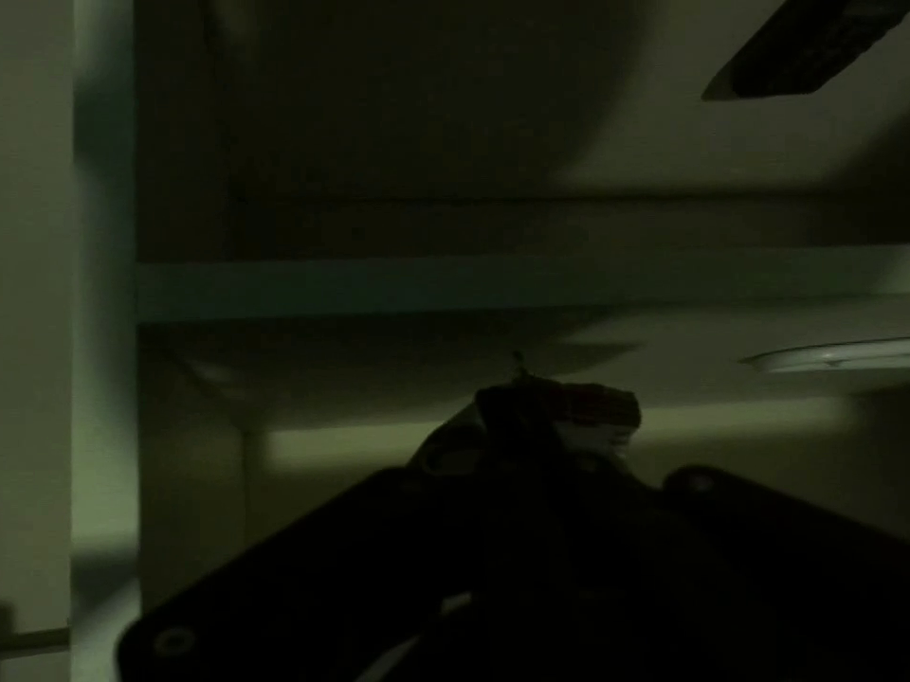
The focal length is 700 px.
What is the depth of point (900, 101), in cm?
47.4
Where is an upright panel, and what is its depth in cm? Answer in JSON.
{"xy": [103, 398], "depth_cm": 14.3}
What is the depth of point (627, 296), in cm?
16.3
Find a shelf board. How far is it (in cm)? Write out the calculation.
Location: (534, 281)
Endpoints: (562, 256), (563, 305)
Span in the image = √((563 − 562)² + (305 − 256)²) = 49 px
True span ≈ 1.1 cm
Depth = focal length × true span ÷ span in the image = 700 × 1.1 ÷ 49 = 15.7 cm
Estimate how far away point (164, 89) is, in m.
0.20
